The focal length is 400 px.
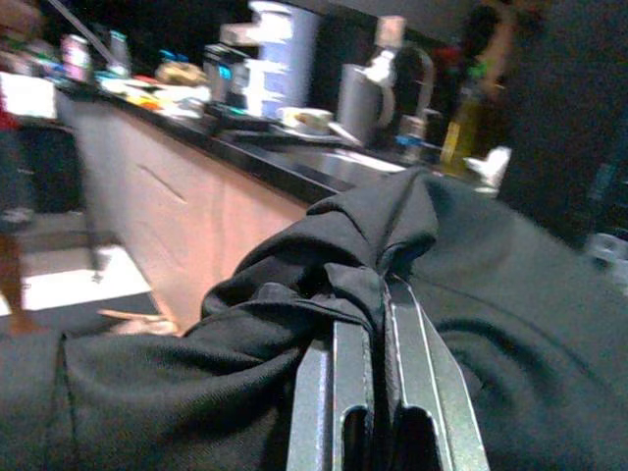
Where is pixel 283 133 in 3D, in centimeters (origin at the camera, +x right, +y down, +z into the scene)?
(-8.6, -25.9, 103.3)

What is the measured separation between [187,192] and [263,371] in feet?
3.653

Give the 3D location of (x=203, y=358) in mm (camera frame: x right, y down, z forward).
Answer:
(-26, 29, 92)

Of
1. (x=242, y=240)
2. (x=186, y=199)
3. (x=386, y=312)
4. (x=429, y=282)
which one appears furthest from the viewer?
(x=186, y=199)

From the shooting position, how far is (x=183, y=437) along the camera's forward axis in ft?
0.268

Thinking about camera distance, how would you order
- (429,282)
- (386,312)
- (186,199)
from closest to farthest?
(386,312) → (429,282) → (186,199)

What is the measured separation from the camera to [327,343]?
8.1 centimetres

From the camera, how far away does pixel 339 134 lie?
1153 mm

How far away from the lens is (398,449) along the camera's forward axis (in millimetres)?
68

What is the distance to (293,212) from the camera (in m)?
0.741

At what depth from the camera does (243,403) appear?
8.4 cm

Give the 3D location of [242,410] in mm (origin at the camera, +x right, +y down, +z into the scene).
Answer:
(-16, 37, 84)

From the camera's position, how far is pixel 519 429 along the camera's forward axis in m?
0.089

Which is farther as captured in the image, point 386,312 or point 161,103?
point 161,103

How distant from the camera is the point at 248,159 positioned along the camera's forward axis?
84.1 cm

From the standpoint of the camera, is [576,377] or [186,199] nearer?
[576,377]

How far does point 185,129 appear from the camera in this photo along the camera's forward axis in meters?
1.071

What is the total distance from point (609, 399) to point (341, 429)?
0.241 feet

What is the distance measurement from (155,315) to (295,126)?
2.783ft

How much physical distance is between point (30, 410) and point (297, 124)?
44.20 inches

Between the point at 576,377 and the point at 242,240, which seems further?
the point at 242,240

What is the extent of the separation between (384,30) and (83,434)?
3.648ft

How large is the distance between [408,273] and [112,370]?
0.259 feet
